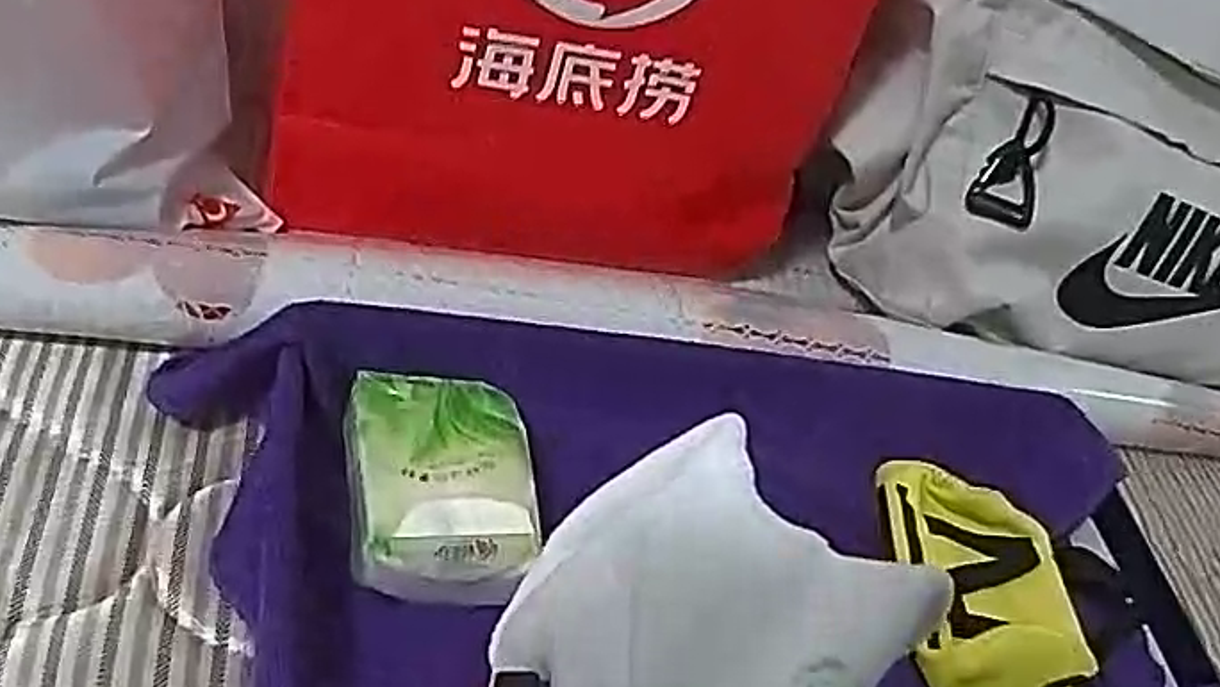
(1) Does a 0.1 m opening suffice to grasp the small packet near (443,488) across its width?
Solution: Yes
